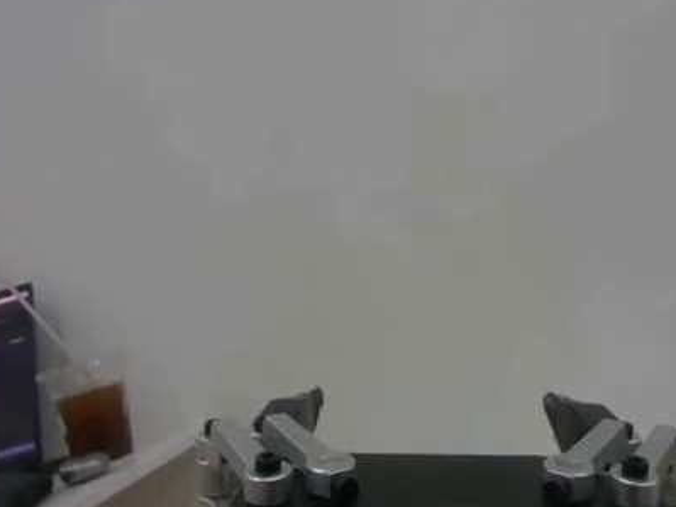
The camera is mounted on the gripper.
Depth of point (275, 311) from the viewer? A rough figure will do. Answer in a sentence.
Seen from the camera, point (275, 311) lies at a depth of 0.78m.
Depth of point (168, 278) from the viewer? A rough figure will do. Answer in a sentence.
Seen from the camera, point (168, 278) lies at a depth of 0.83m.
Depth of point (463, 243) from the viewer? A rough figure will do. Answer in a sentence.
Seen from the camera, point (463, 243) lies at a depth of 0.70m.
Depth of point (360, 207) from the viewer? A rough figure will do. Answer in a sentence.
Seen from the camera, point (360, 207) lies at a depth of 0.75m.
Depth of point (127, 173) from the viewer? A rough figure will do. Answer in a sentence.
Seen from the camera, point (127, 173) lies at a depth of 0.85m.
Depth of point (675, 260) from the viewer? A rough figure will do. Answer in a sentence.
Seen from the camera, point (675, 260) lies at a depth of 0.62m.
